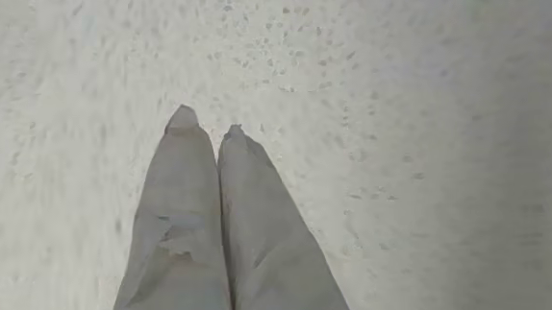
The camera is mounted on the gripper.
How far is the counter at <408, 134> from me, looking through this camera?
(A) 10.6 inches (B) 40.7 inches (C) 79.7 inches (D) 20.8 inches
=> A
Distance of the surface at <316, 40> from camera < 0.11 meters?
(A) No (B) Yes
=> A
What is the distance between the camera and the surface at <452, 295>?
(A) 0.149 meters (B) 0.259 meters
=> B
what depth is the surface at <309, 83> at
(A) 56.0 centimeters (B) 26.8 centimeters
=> B
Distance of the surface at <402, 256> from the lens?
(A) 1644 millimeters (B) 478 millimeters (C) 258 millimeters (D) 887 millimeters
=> C
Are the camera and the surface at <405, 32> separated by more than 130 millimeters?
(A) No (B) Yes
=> B
